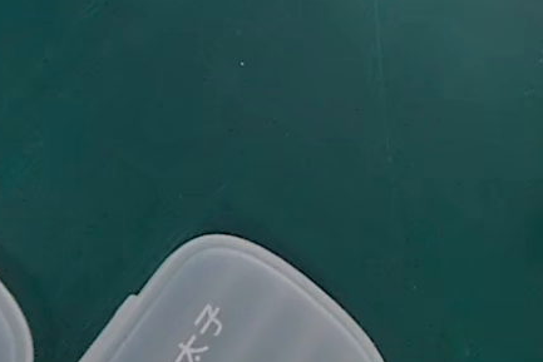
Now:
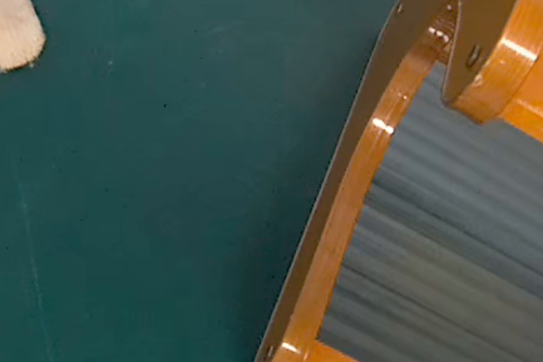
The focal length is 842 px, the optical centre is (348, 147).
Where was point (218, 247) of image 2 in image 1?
out of view
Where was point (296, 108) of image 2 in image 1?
out of view
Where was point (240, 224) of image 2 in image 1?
out of view
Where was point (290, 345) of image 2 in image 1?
out of view
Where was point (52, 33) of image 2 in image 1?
out of view
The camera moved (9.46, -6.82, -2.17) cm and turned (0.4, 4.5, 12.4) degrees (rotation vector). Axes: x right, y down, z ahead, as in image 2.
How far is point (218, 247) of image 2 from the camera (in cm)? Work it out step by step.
Match in image 1: out of view, so can't triangulate
Depth ≈ 32.7 cm
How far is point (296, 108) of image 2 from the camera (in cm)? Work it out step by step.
Match in image 1: out of view, so can't triangulate
Depth ≈ 36.5 cm
